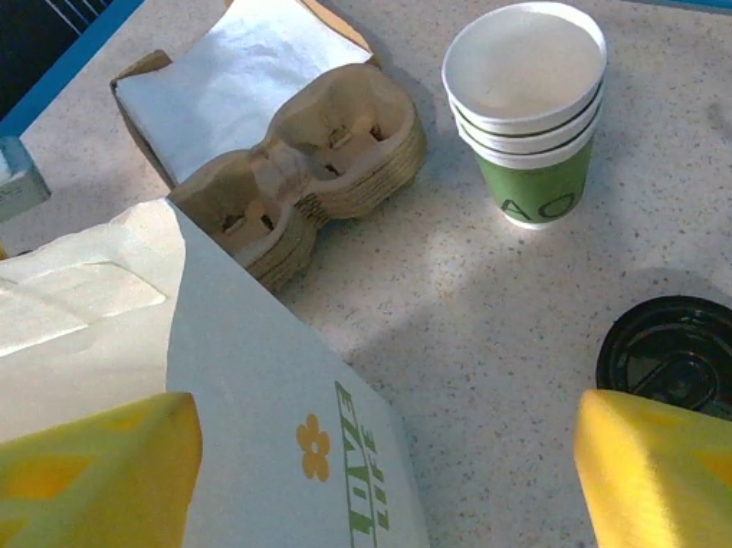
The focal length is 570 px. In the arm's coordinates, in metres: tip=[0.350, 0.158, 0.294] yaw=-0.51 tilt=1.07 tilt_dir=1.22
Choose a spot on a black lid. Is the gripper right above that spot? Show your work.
Black lid: at (686, 353)
Spot straight below the gripper: (522, 533)
Gap right in the image ≈ 0.105 m
Gap up in the image ≈ 0.085 m
Image right, in the arm's axes = (cos(yaw), sin(yaw)) = (cos(-0.51), sin(-0.51)) = (0.873, -0.488)
Image up, in the arm's axes = (-sin(yaw), cos(yaw)) = (0.488, 0.873)
Move = gap right * image right + gap up * image up = 0.105 * (0.873, -0.488) + 0.085 * (0.488, 0.873) = (0.133, 0.023) m
New position = tip + move = (0.350, 0.158) + (0.133, 0.023) = (0.483, 0.181) m
Distance to move = sqrt(0.133^2 + 0.023^2) = 0.135 m
Lined up (within 0.02 m)? 0.135 >= 0.02, so no
